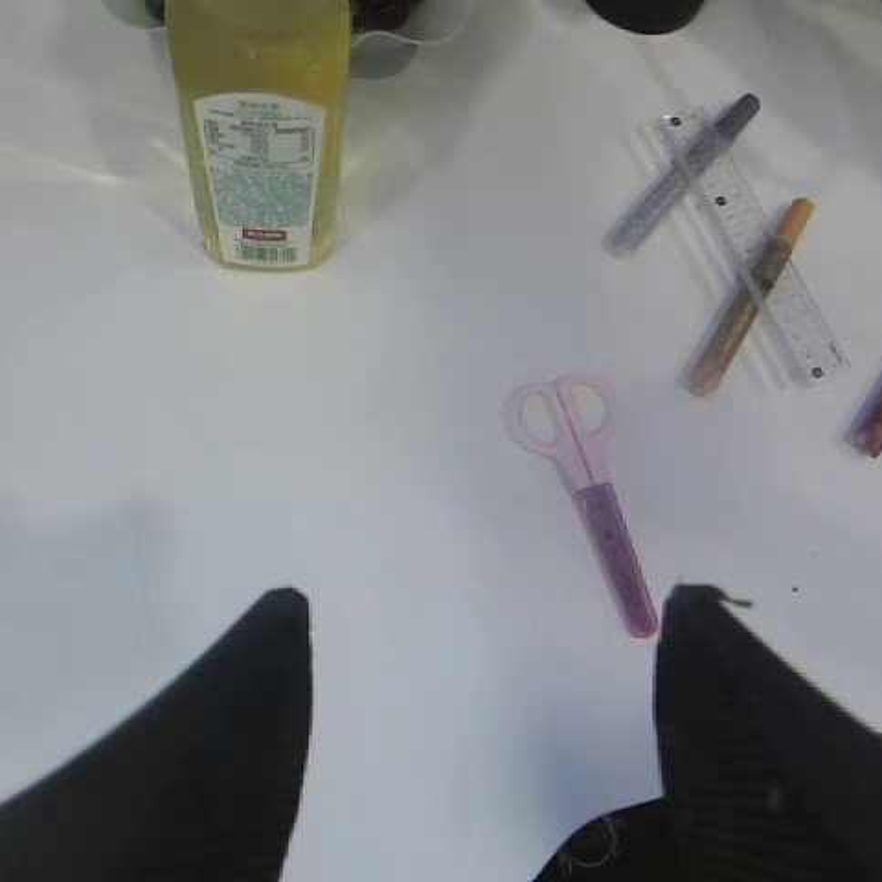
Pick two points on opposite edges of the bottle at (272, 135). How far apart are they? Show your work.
True span ~ 5.7 cm
Edges: (184, 135), (344, 135)
Span in the image = 344 - 184 = 160 px
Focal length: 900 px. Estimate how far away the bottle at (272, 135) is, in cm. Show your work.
Depth = focal length * true span / span in the image = 900 * 5.7 / 160 = 32.1 cm
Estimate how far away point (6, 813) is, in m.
0.07
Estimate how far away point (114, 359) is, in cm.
39.3
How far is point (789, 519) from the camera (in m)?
0.43
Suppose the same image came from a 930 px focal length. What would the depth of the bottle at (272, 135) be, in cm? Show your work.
Depth = focal length * true span / span in the image = 930 * 5.7 / 160 = 33.1 cm
